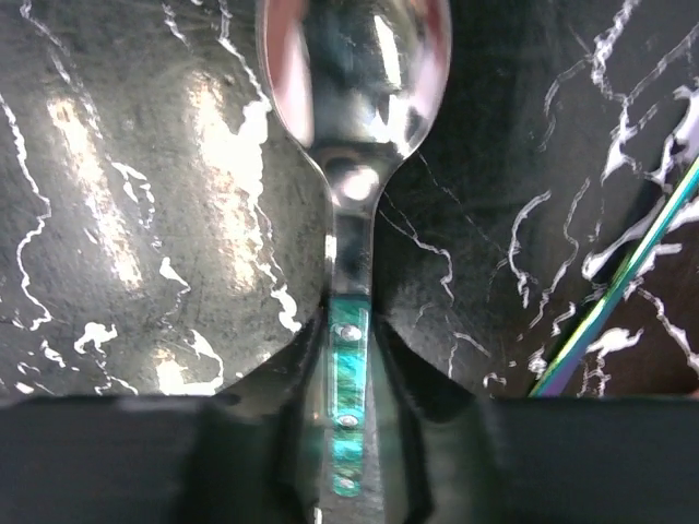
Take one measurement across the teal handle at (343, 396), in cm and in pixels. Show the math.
True size ≈ 1.2 cm
Opposite edges: (329, 396), (365, 397)
Apparent size = √((365 - 329)² + (397 - 396)²) = 36 px
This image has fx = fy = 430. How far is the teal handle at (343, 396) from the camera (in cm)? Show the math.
Distance from the camera = focal length · true size / apparent size = 430 · 1.2 / 36 = 14.3 cm
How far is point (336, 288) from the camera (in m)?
0.14
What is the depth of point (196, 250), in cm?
14.0
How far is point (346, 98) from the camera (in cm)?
9.6
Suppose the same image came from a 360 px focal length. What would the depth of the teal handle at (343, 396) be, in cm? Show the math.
Distance from the camera = focal length · true size / apparent size = 360 · 1.2 / 36 = 12.0 cm
